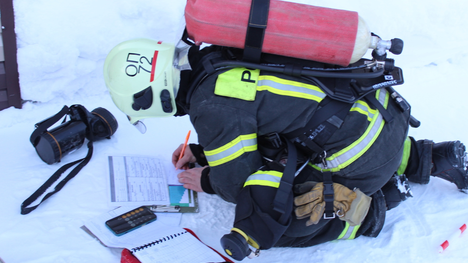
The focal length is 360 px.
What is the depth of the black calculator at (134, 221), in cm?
208.0
